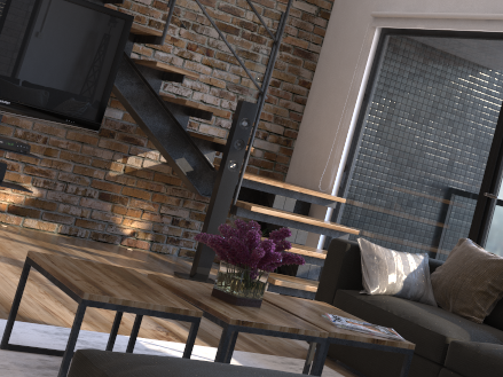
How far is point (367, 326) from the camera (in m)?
3.829
